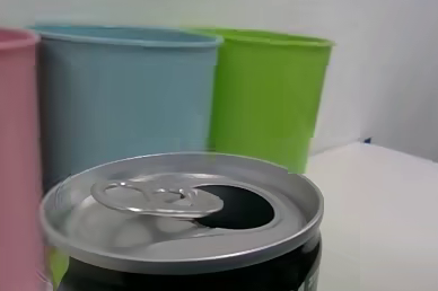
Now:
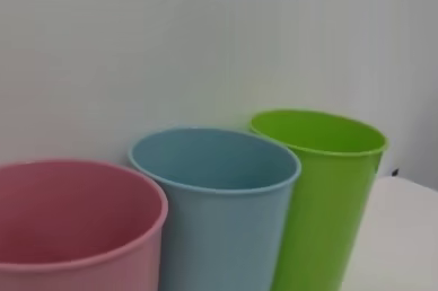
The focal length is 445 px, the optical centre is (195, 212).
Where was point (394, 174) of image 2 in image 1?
[366, 142]
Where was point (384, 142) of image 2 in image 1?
[330, 42]
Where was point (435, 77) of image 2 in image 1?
[406, 35]
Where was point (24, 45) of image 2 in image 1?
out of view
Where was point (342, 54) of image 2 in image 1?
out of view
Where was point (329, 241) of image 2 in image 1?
[271, 156]
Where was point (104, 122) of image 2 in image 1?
out of view
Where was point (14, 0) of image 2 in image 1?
out of view
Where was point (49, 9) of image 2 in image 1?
out of view
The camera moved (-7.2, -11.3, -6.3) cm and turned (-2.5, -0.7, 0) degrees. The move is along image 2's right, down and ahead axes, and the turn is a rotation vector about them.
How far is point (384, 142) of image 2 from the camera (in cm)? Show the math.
Match in image 1: (330, 42)
Lens distortion: small
Without the rotation = (330, 42) rotated by (2.5, 0.7, 0) degrees = (338, 19)
Disparity in y = 19 - 142 = -123 px
Pixels from centre = 19 - 212 = -193 px
Depth = (focal length × move down - pixels from centre × move ahead) / disparity = (445 × (-11.3) - (-193) × (-6.3)) / (-123) = (-5028.5 - 1215.9) / (-123) = -6244.4 / (-123) = 50.8 cm
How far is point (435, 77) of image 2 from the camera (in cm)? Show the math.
Match in image 1: (406, 35)
Lens distortion: small
Without the rotation = (406, 35) rotated by (2.5, 0.7, 0) degrees = (417, 11)
Disparity in y = 11 - 77 = -66 px
Pixels from centre = 11 - 212 = -201 px
Depth = (focal length × move down - pixels from centre × move ahead) / disparity = (445 × (-11.3) - (-201) × (-6.3)) / (-66) = (-5028.5 - 1266.3) / (-66) = -6294.8 / (-66) = 95.4 cm
